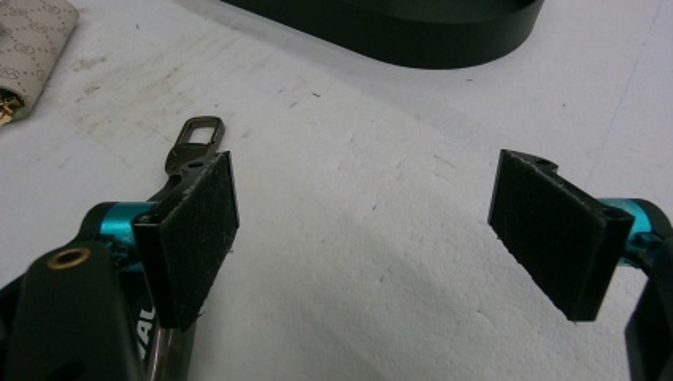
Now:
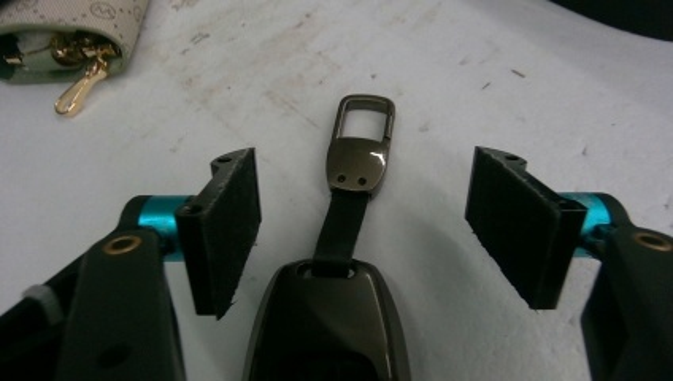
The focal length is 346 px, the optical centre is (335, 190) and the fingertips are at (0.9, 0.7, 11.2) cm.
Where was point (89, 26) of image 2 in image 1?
out of view
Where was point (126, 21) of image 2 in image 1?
[29, 80]
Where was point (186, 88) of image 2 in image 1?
[77, 124]
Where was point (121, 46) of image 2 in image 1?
[23, 98]
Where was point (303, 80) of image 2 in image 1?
[166, 112]
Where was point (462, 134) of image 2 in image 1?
[272, 137]
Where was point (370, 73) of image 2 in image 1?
[214, 104]
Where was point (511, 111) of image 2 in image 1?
[307, 119]
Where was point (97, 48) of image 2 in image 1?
[4, 100]
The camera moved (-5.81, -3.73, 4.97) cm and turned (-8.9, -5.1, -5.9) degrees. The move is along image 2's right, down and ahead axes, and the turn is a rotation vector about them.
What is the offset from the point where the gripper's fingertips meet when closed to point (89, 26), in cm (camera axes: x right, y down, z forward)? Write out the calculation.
Match in image 1: out of view, so can't triangulate
Depth by eye ≈ 13.2 cm
Right of the camera = (x − centre x) × depth ÷ focal length = (89 − 335) × 13.2 ÷ 346 = -9.4 cm
Down from the camera = (y − centre y) × depth ÷ focal length = (26 − 190) × 13.2 ÷ 346 = -6.3 cm
Offset = (right, down, depth) − fingertips = (-9.4, -6.3, 13.2) − (0.9, 0.7, 11.2) = (-10.3, -7.0, 2.0) cm
If I closed now, would that point be between the fingertips? no
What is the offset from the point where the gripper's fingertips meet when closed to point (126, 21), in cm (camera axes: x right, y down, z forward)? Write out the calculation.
Match in image 1: (29, 80)
Lens distortion: small
Corrected for the turn = (29, 80) rotated by (8.9, 5.1, 5.9) degrees = (77, -2)
Disparity in x = 77 − 126 = -49 px
Pixels from centre = 77 − 335 = -258 px
Depth = (focal length × move right − pixels from centre × move ahead) ÷ disparity = (346 × (-5.81) − (-258) × 4.97) ÷ (-49) = (-2010.26 − (-1282.26)) ÷ (-49) = -728 ÷ (-49) = 14.9 cm
Right of the camera = (x − centre x) × depth ÷ focal length = (126 − 335) × 14.9 ÷ 346 = -9.0 cm
Down from the camera = (y − centre y) × depth ÷ focal length = (21 − 190) × 14.9 ÷ 346 = -7.3 cm
Offset = (right, down, depth) − fingertips = (-9.0, -7.3, 14.9) − (0.9, 0.7, 11.2) = (-9.9, -8.0, 3.7) cm
If I closed now, would that point be between the fingertips? no
